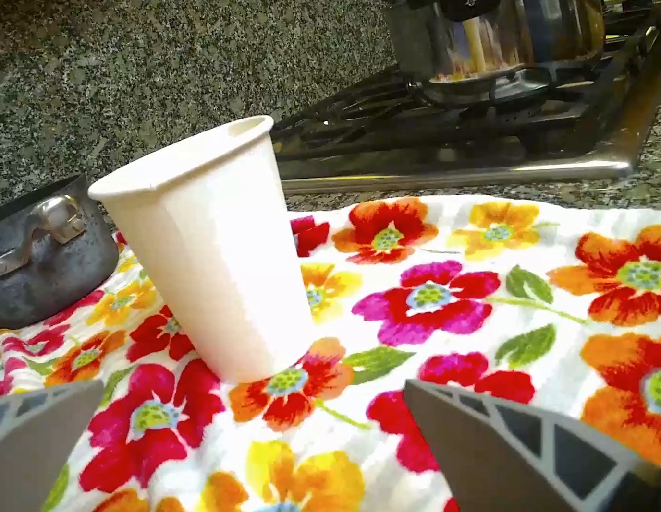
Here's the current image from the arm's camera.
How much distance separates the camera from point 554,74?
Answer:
39.8 cm.
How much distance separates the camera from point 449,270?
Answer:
25.4 cm.
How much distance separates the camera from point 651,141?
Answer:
33.0 cm.
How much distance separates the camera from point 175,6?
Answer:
64.8 cm.
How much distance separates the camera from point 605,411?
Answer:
15.0 cm.
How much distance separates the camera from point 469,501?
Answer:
8.9 cm.
